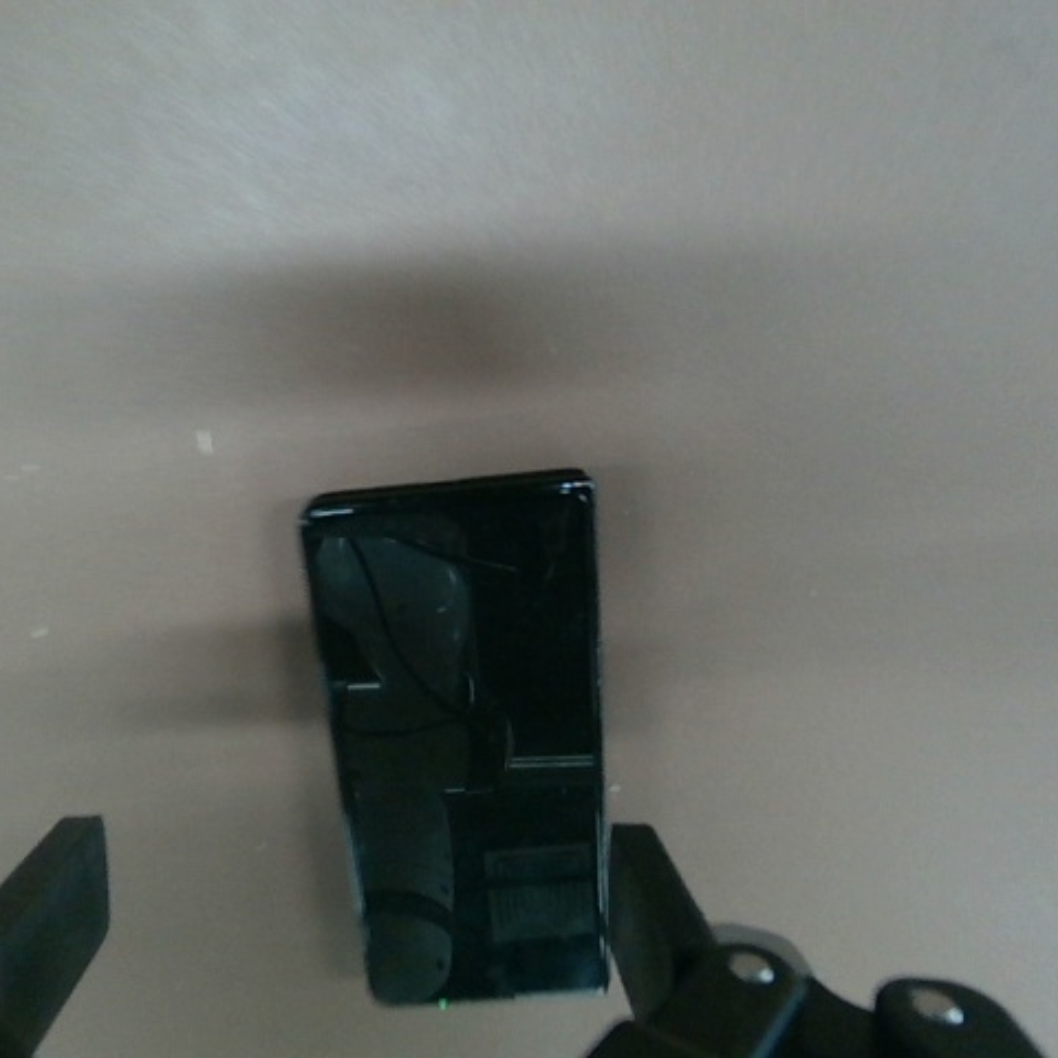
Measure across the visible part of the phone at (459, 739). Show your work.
Real size ≈ 6.9 cm
Endpoints: (334, 748), (600, 729)
Size in the image = √((600 - 334)² + (748 - 729)²) = 267 px
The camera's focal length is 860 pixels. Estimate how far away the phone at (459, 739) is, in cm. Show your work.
Depth = focal length × real size / size in the image = 860 × 6.9 / 267 = 22.2 cm
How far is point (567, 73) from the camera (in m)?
0.182
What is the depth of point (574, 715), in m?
0.220
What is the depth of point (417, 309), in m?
0.198
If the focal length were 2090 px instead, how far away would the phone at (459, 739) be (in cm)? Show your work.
Depth = focal length × real size / size in the image = 2090 × 6.9 / 267 = 54.0 cm
